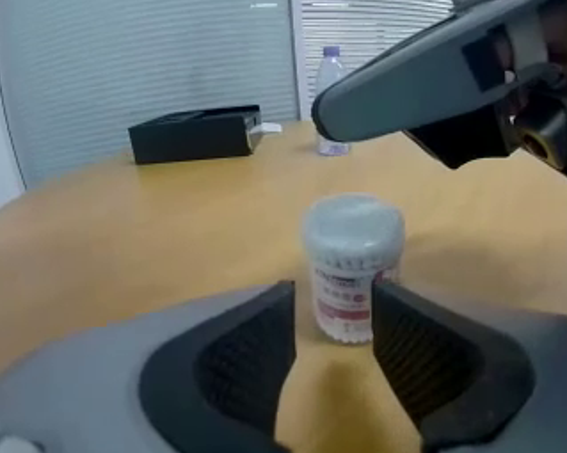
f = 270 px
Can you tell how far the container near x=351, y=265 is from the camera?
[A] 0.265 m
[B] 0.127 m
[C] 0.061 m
[B]
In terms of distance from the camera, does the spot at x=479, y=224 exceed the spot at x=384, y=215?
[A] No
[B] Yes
[B]
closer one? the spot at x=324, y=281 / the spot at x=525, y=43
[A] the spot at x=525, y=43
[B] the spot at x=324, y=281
[A]
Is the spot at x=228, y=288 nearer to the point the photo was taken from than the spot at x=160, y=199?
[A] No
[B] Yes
[B]
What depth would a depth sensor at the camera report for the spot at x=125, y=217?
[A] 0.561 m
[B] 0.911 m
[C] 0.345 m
[C]
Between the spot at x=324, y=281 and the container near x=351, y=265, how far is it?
0.020 m.
